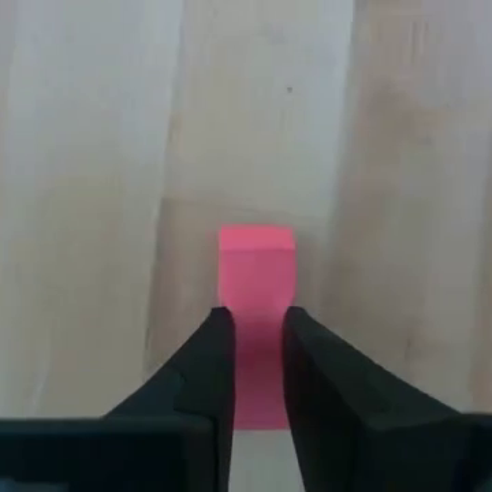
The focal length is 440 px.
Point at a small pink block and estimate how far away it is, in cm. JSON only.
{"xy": [254, 267], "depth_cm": 10.7}
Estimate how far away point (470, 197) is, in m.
0.128
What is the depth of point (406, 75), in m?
0.125
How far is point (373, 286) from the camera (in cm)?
12.6
